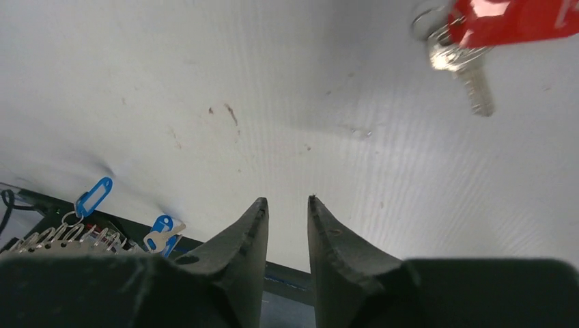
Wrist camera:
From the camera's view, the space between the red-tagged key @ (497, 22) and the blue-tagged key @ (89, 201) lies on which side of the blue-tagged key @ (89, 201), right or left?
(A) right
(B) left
A
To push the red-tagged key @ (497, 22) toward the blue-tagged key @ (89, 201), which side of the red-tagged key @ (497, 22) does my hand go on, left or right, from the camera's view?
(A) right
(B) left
A
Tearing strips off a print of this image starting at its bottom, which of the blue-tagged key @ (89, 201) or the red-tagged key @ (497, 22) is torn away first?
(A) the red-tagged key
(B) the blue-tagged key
B
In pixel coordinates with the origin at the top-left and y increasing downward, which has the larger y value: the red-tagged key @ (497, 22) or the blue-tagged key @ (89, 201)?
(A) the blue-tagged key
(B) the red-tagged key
A
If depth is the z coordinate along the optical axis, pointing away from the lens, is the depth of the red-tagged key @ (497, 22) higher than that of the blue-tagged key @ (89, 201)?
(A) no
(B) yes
A
